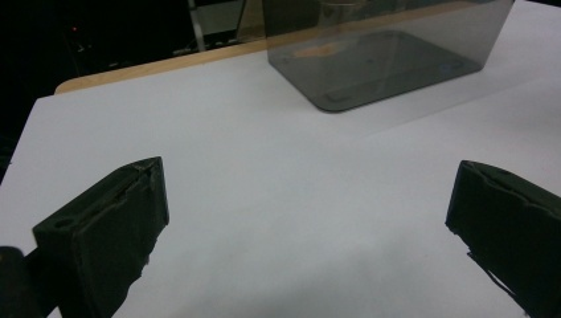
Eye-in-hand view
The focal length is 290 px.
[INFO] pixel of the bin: (376, 68)
